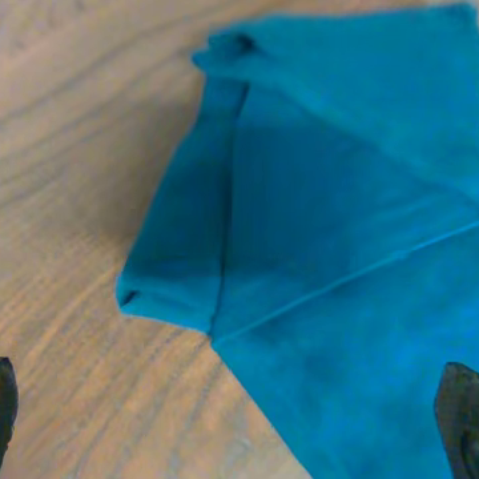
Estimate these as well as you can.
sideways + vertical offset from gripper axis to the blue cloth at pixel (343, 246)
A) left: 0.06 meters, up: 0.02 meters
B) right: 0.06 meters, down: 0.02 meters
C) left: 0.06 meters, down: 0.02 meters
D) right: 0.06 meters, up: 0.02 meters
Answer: B
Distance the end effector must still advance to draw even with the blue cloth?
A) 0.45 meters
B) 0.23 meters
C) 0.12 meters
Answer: C
